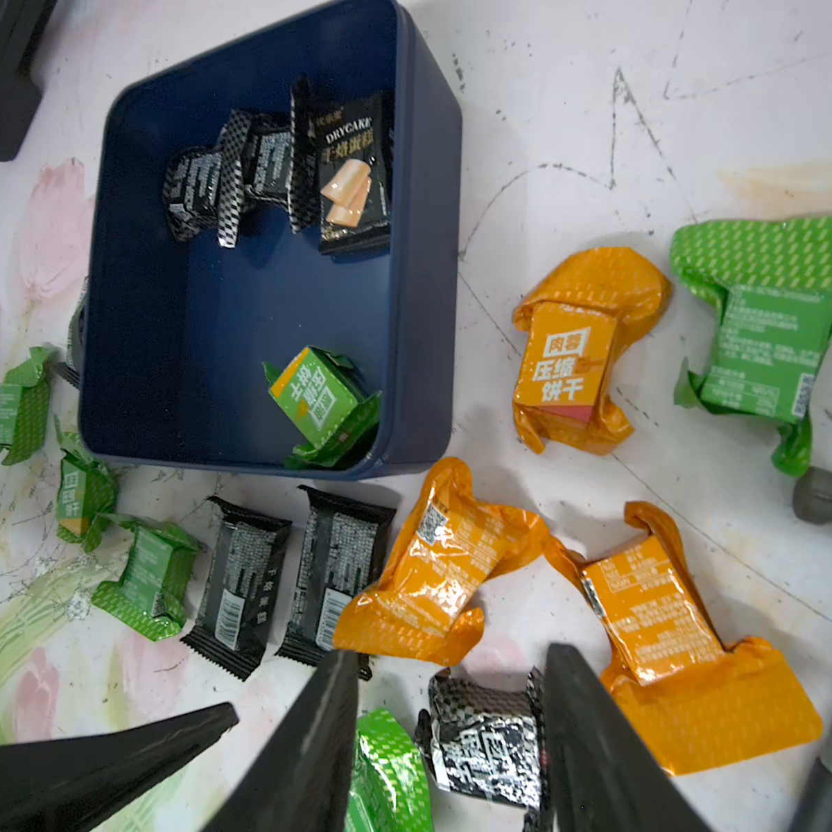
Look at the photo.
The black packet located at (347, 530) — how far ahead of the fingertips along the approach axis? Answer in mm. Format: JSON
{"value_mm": 113}

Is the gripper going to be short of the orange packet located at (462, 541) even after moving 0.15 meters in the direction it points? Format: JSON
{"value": false}

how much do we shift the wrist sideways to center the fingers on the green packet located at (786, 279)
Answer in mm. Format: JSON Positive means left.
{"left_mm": -122}

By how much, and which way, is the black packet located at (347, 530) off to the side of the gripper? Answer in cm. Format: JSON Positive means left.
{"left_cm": 4.8}

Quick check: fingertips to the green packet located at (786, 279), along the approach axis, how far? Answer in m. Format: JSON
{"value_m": 0.109}

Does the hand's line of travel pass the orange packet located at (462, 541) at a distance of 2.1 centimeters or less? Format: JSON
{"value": false}

